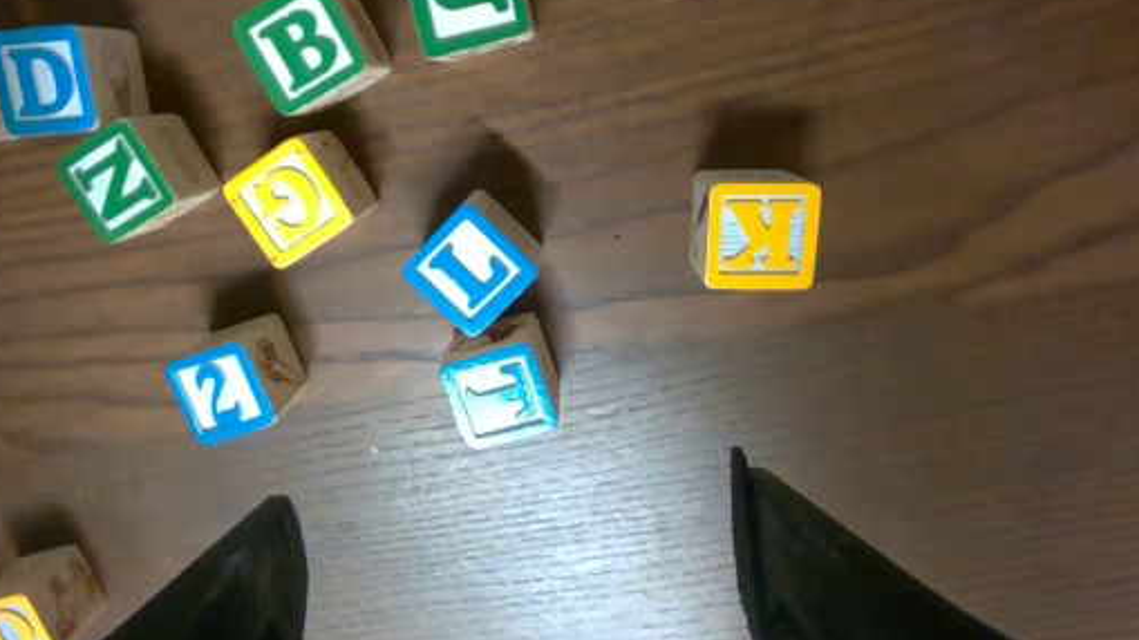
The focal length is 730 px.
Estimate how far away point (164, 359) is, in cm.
26.5
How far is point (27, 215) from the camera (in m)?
0.256
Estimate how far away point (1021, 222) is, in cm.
22.3
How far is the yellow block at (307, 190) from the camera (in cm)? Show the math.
True span ≈ 3.7 cm
Opposite edges: (249, 232), (350, 161)
Span in pixels = √((350 − 249)² + (232 − 161)²) = 123 px
Distance from the camera = focal length × true span / span in pixels = 730 × 3.7 / 123 = 22.0 cm
